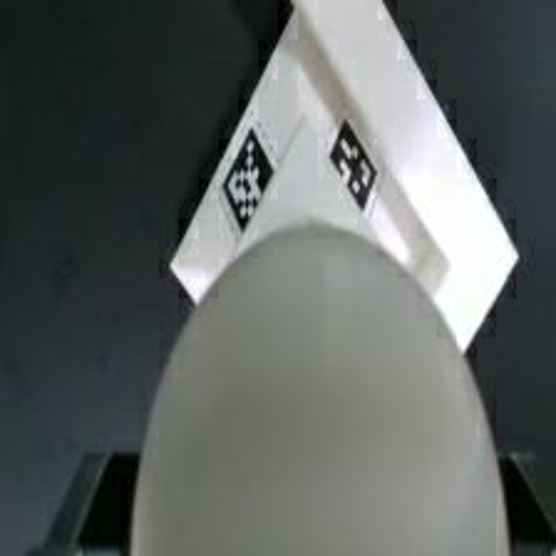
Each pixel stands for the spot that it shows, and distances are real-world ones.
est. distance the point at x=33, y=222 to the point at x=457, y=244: 19.3cm
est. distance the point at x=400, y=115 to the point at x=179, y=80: 9.7cm
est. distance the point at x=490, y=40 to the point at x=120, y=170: 17.2cm
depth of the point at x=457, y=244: 16.0cm
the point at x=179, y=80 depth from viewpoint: 17.8cm
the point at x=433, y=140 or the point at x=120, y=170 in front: the point at x=433, y=140
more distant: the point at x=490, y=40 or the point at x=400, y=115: the point at x=490, y=40
